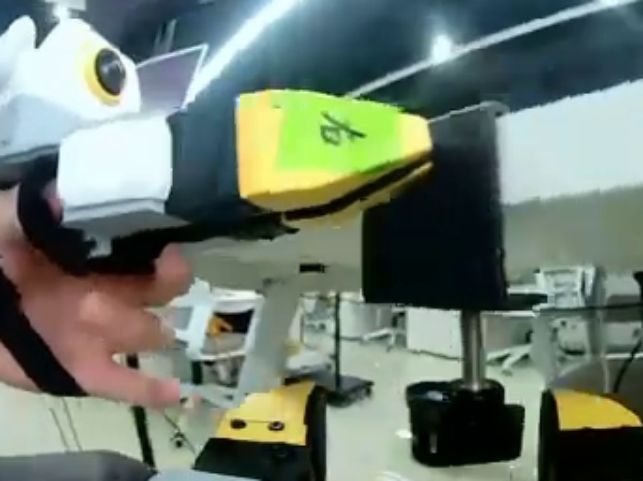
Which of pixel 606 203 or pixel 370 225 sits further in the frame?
pixel 370 225

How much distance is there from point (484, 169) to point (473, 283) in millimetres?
30

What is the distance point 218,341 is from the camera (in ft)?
4.765

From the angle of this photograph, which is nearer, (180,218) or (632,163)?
(632,163)

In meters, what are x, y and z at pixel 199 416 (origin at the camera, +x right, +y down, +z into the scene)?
(-0.562, 0.740, 1.520)

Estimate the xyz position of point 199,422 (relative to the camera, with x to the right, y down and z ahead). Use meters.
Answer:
(-0.551, 0.746, 1.477)

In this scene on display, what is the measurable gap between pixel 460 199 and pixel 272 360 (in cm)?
61.7

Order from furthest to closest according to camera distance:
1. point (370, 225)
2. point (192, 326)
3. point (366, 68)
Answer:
point (366, 68), point (192, 326), point (370, 225)

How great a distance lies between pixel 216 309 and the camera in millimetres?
1414

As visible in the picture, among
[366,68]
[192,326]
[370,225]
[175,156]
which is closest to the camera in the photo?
[175,156]

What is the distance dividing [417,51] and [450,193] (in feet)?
12.566

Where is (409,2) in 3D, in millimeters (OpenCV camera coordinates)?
(617, -1939, 2751)

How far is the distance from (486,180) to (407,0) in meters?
3.306

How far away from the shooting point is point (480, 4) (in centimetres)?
259.2

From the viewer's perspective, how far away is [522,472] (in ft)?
3.381

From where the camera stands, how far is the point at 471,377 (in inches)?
4.73

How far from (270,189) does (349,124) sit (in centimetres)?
2.6

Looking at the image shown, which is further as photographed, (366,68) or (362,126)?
(366,68)

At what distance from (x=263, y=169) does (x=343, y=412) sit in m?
1.856

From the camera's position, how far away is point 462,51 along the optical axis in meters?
3.196

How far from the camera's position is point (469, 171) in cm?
9.9

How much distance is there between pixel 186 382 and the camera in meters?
1.561

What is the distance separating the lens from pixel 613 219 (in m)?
0.100
